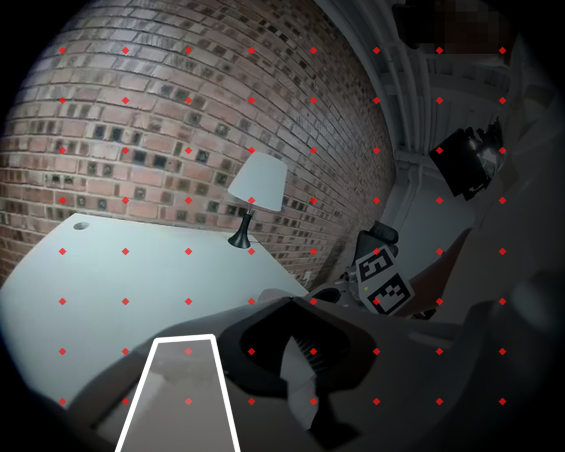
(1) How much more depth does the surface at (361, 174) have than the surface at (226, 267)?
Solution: 77.4cm
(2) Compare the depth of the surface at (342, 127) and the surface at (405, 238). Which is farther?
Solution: The surface at (405, 238)
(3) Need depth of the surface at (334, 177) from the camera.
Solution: 90.7cm
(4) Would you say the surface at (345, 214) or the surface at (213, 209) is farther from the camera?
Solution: The surface at (345, 214)
